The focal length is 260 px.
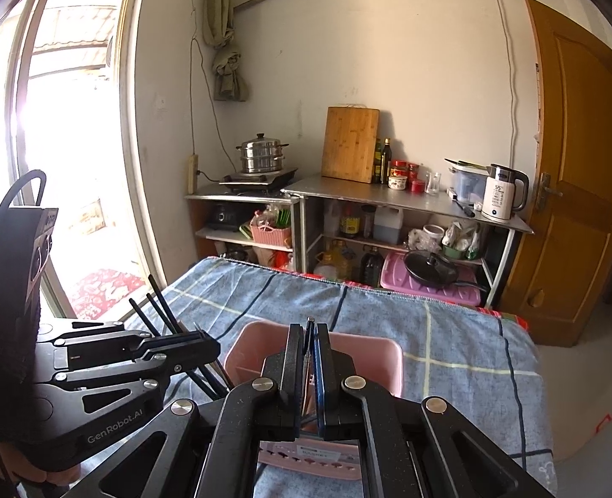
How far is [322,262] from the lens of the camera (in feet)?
5.00

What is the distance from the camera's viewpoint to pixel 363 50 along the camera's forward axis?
1166mm

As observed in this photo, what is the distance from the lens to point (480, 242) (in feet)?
4.08

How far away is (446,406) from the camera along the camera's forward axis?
59 mm

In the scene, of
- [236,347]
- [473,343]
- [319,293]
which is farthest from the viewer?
[319,293]

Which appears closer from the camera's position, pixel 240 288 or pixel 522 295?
pixel 240 288

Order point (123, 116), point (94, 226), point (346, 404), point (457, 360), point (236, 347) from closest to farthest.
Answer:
point (346, 404), point (236, 347), point (457, 360), point (123, 116), point (94, 226)

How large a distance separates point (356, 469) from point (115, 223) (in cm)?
382.8

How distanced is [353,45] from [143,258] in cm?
178.4

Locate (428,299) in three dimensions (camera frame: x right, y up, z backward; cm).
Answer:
(24.3, -9.7, -46.6)

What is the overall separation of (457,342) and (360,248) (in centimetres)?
125.8

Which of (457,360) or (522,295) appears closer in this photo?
(457,360)

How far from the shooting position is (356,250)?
63.98 inches

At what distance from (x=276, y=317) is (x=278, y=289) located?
8.3cm

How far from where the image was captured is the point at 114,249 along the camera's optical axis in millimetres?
2340

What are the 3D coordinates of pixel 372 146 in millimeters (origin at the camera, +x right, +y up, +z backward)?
(369, 577, -1337)

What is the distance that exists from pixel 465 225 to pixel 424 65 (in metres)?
0.93

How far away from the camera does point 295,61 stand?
132.9 cm

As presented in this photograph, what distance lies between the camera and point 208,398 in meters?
0.29

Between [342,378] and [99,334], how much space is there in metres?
0.16

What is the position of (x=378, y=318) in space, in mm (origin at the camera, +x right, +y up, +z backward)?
(128, -120, -434)

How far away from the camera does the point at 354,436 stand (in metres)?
0.06

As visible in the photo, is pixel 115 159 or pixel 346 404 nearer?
pixel 346 404
